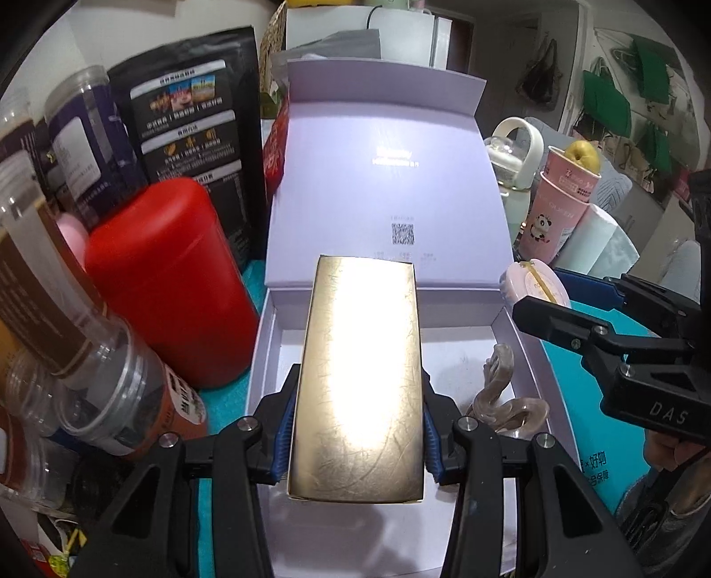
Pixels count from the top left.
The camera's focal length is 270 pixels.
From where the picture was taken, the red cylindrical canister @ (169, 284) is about 13.1 cm away.
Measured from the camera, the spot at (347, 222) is 22.1 cm away.
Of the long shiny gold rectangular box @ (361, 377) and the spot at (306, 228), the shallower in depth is the long shiny gold rectangular box @ (361, 377).
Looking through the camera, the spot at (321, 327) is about 10.4 cm away.
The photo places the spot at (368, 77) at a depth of 22.5 cm.
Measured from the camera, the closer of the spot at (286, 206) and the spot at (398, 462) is the spot at (398, 462).
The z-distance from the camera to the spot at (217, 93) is 16.1 cm.
